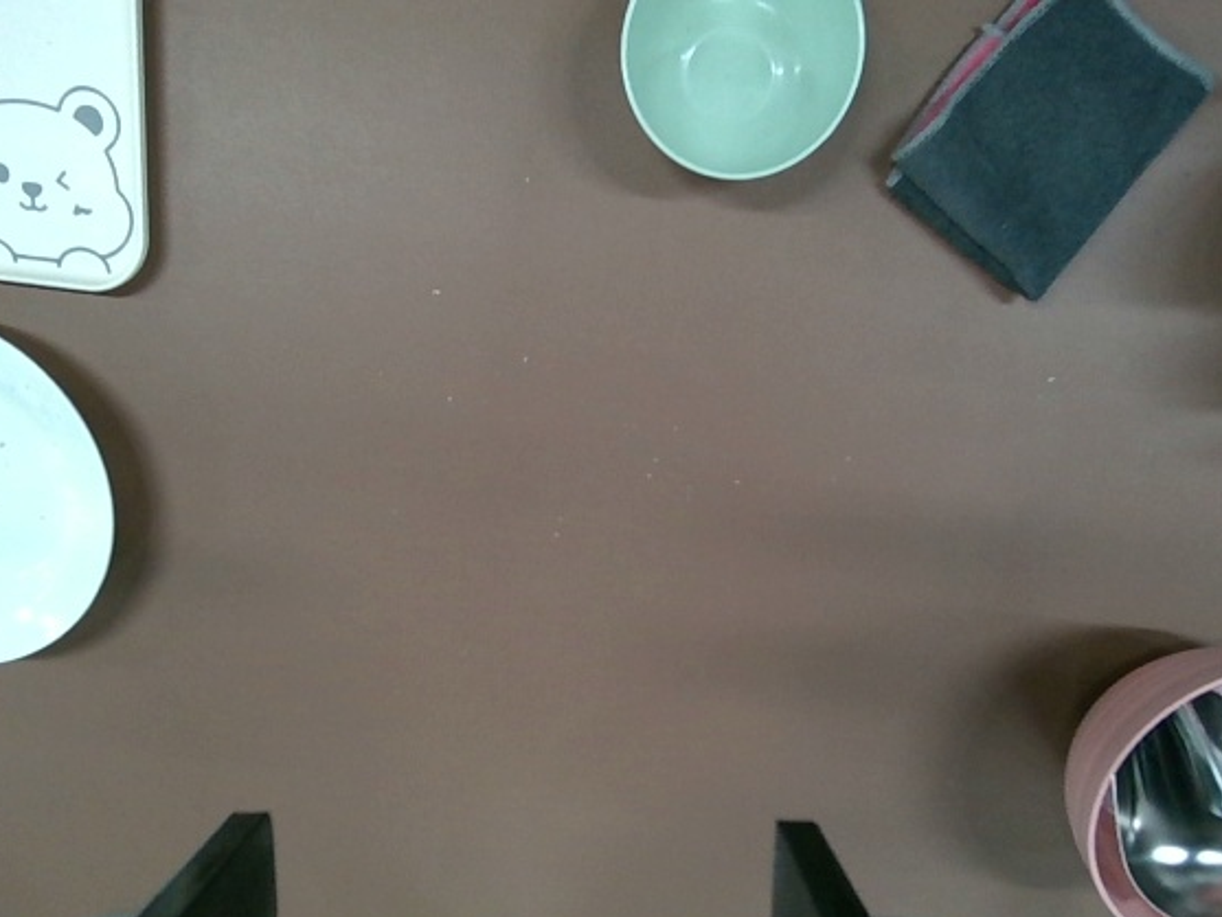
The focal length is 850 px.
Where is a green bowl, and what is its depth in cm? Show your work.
Location: (740, 86)
Edges: (626, 89), (854, 89)
Size in the image = 854 - 626 = 228 px
True size: about 11.7 cm
Distance from the camera = focal length * true size / size in the image = 850 * 11.7 / 228 = 43.6 cm
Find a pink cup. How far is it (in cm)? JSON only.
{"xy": [1168, 681], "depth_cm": 48.6}
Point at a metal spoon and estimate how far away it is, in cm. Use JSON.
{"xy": [1198, 799], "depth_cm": 51.2}
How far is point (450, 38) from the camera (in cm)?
46.5
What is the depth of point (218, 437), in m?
0.530
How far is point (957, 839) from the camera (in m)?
0.594
